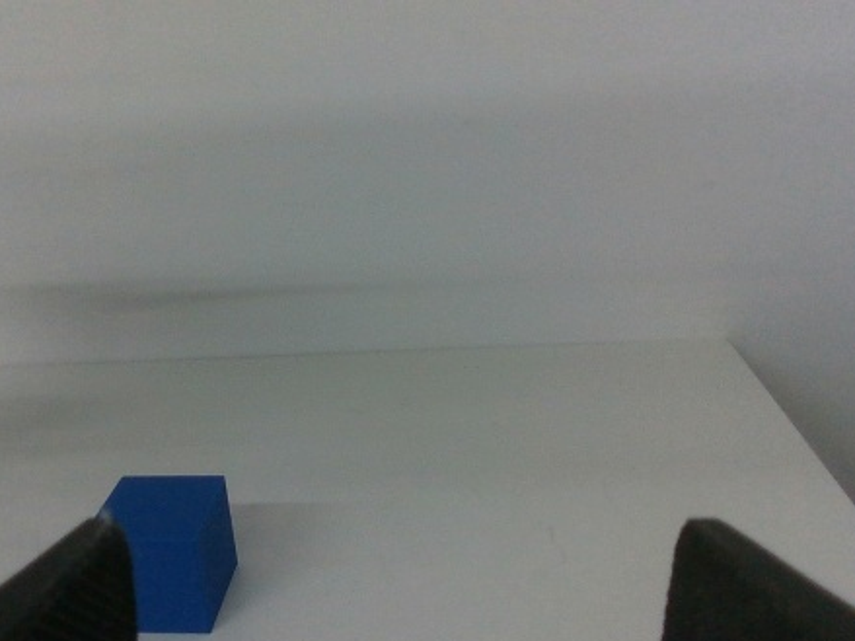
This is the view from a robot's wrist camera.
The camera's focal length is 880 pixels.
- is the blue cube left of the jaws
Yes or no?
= Yes.
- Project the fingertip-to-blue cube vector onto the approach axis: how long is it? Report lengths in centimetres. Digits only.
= 24.1
